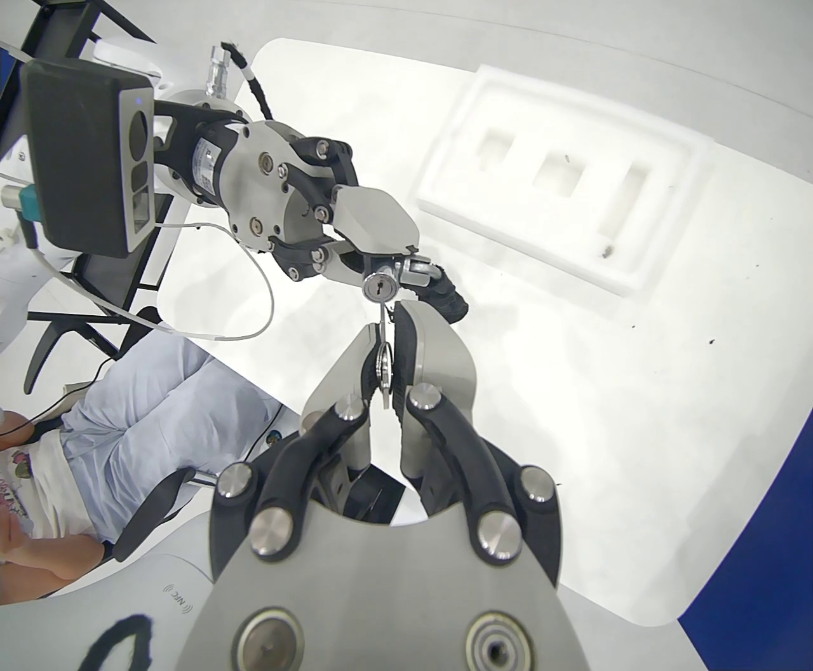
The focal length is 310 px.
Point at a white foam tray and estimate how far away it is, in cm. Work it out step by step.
Pixel: (559, 189)
Endpoints: (447, 123), (677, 222)
Size in pixels = √((677 − 447)² + (222 − 123)²) = 250 px
Physical size ≈ 31.7 cm
Depth = focal length × physical size ÷ size in pixels = 310 × 31.7 ÷ 250 = 39.3 cm
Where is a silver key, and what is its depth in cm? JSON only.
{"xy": [384, 363], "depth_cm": 11.4}
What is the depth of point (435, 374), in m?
0.10
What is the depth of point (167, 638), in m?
0.26
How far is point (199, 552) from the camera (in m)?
0.36
